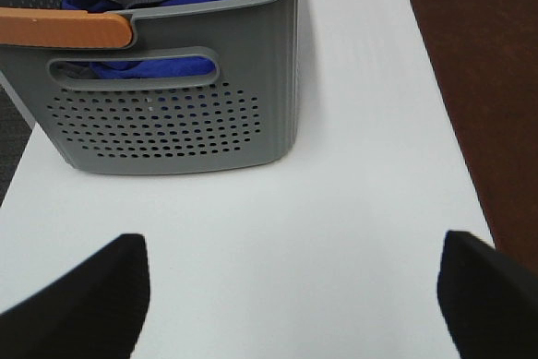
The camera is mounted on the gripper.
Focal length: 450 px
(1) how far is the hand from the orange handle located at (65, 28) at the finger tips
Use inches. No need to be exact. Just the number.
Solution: 10
